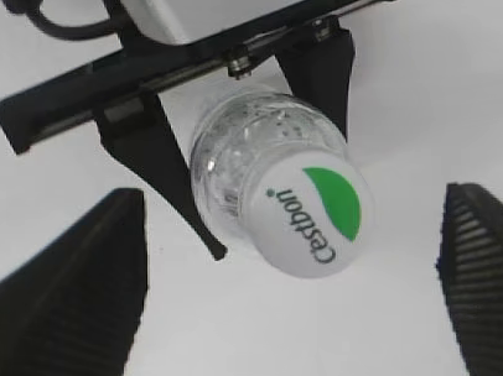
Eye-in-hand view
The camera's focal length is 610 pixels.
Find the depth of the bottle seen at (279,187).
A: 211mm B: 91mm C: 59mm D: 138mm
D: 138mm
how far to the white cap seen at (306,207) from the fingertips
19mm
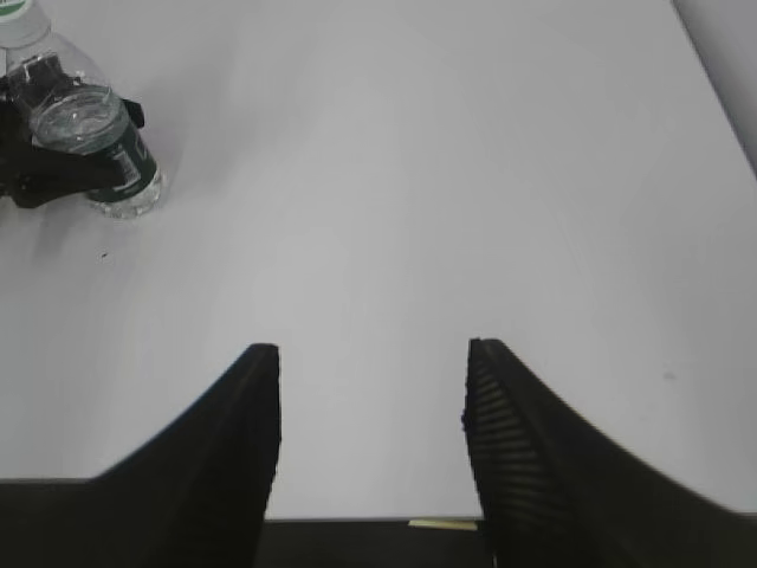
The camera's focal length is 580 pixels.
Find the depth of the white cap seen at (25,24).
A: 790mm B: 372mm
B: 372mm
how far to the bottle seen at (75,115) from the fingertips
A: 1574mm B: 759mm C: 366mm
C: 366mm
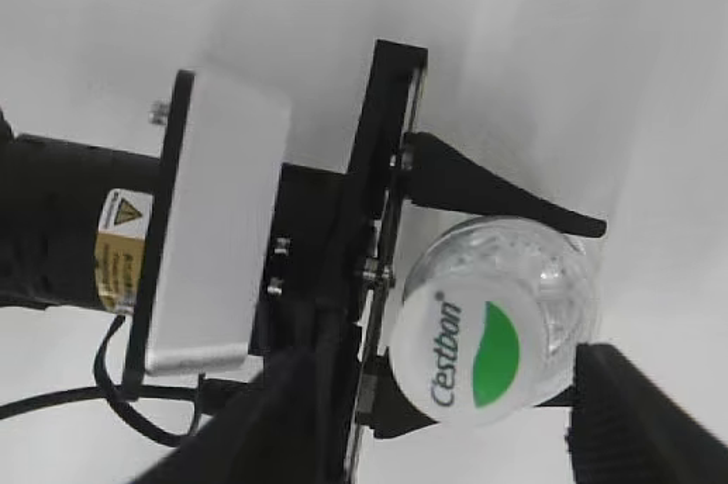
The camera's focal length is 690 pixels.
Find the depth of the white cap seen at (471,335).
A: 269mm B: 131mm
B: 131mm
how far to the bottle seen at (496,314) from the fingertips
19mm
